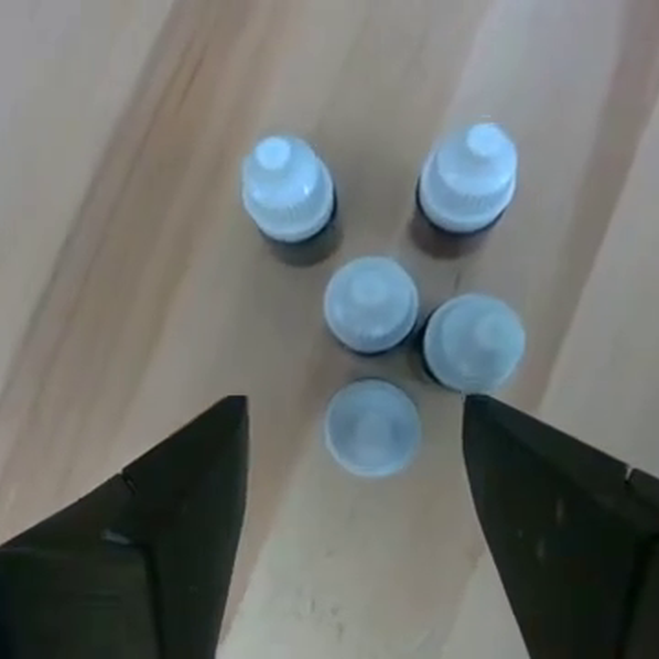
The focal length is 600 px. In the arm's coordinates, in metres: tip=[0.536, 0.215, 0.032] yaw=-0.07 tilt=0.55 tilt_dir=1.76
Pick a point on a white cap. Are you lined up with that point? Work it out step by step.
White cap: at (374, 418)
Spot straight below the gripper: (367, 429)
Offset right in the picture ~ 0.002 m
Offset up in the picture ~ 0.001 m
Picture right, in the arm's axes = (cos(yaw), sin(yaw)) = (cos(-0.07), sin(-0.07)) = (0.998, -0.070)
Picture up, in the arm's axes = (-sin(yaw), cos(yaw)) = (0.070, 0.998)
Move = offset right * picture right + offset up * picture up = 0.002 * (0.998, -0.070) + 0.001 * (0.070, 0.998) = (0.002, 0.001) m
Target = tip + move = (0.536, 0.215) + (0.002, 0.001) = (0.538, 0.216) m
Length of the move = sqrt(0.002**2 + 0.001**2) = 0.002 m
Lined up (within 0.02 m)? 0.002 < 0.02, so yes
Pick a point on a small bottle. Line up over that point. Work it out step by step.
Small bottle: at (288, 189)
Spot straight below the gripper: (367, 429)
Offset right in the picture ~ -0.013 m
Offset up in the picture ~ 0.041 m
Picture right, in the arm's axes = (cos(yaw), sin(yaw)) = (cos(-0.07), sin(-0.07)) = (0.998, -0.070)
Picture up, in the arm's axes = (-sin(yaw), cos(yaw)) = (0.070, 0.998)
Move = offset right * picture right + offset up * picture up = -0.013 * (0.998, -0.070) + 0.041 * (0.070, 0.998) = (-0.010, 0.042) m
Target = tip + move = (0.536, 0.215) + (-0.010, 0.042) = (0.526, 0.257) m
Length of the move = sqrt((-0.010)**2 + 0.042**2) = 0.043 m
Lined up already (within 0.02 m)? 0.043 >= 0.02, so no
